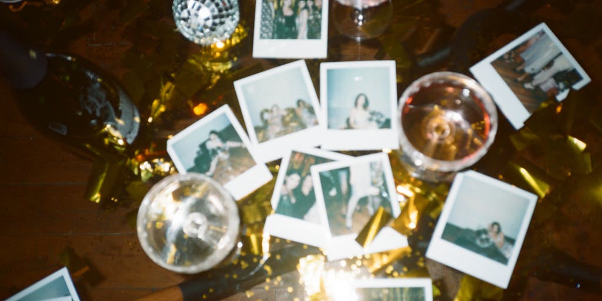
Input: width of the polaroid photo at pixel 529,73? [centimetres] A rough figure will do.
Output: Roughly 8 centimetres.
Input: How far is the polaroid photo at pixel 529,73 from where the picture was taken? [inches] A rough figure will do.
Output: Roughly 24 inches.
